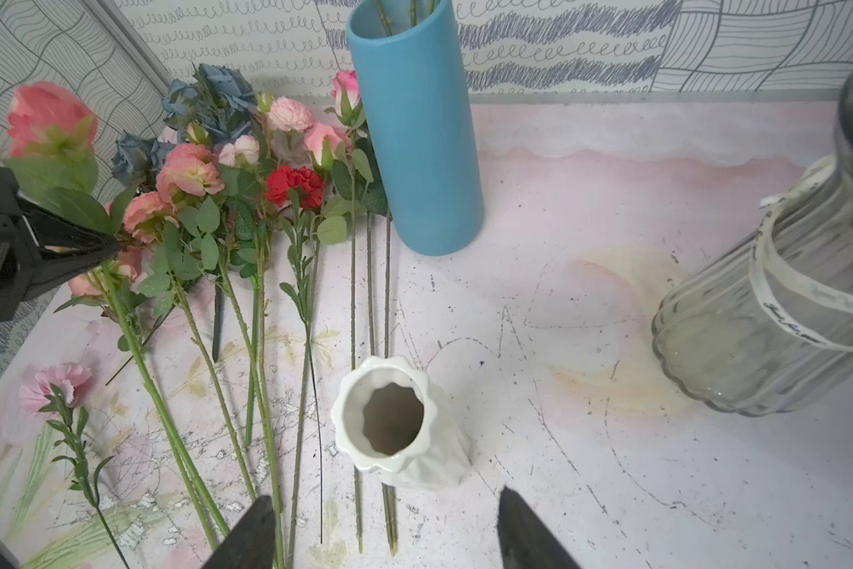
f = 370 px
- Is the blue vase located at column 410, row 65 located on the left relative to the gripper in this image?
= no
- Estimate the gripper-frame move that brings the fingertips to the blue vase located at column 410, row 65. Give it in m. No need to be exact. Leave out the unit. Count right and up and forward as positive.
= 0.02, 0.11, 0.22
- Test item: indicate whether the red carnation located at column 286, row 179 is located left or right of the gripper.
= left
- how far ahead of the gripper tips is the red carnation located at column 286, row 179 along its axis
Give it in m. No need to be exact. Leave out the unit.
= 0.39
